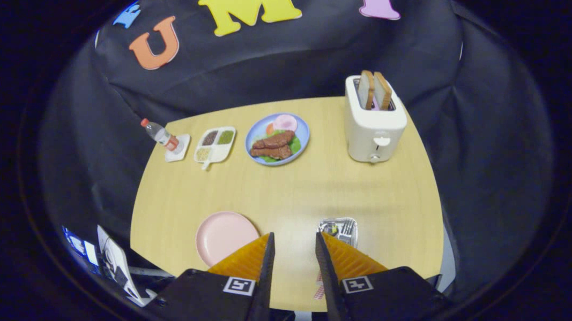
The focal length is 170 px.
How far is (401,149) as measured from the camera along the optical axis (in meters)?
0.434

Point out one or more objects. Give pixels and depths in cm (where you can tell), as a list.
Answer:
- pink plate [221, 235]: 40.5 cm
- wire holder [338, 230]
- white toaster [374, 123]: 30.4 cm
- small bottle [157, 132]: 50.7 cm
- bench [294, 191]: 44.6 cm

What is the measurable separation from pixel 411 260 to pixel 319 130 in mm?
515

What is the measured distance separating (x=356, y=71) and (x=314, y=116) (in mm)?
309

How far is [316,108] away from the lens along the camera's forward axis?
591 mm

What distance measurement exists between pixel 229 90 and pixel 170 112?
445 millimetres

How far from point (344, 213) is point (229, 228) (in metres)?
0.302

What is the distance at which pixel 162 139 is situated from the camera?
53.1 centimetres

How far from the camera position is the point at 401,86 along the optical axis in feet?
1.928

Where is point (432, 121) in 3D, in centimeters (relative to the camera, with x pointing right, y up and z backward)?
(83.6, 26.7, -69.9)

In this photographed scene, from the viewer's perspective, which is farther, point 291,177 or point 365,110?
point 291,177

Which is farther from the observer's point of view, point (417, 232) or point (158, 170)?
point (158, 170)

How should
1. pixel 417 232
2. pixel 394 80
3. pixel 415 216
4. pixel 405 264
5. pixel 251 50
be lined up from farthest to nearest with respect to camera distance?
pixel 394 80
pixel 251 50
pixel 415 216
pixel 417 232
pixel 405 264

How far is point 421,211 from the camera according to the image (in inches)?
12.72

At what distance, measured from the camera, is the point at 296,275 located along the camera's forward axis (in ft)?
1.054

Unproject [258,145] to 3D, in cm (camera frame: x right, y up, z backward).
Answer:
(-8.2, 5.1, -50.4)

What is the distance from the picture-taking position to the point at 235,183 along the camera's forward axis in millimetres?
495

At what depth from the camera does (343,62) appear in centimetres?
54.5
